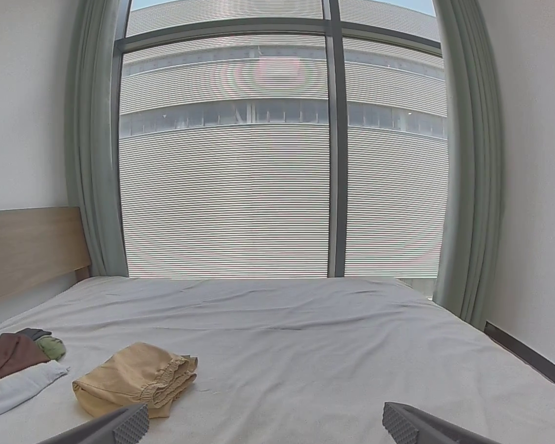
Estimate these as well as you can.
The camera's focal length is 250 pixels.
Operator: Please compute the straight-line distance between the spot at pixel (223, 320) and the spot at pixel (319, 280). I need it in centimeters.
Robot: 70.7 centimeters
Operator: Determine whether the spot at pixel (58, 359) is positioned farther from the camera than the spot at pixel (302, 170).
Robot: no
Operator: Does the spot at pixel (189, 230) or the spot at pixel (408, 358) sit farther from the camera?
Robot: the spot at pixel (189, 230)
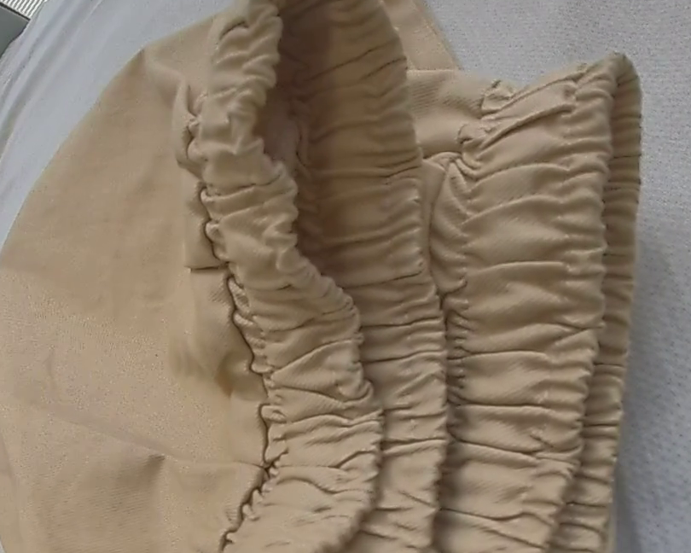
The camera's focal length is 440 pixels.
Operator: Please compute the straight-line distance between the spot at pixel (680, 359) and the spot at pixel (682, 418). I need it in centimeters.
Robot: 1.1 centimeters
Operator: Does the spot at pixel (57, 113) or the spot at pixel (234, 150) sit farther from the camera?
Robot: the spot at pixel (57, 113)
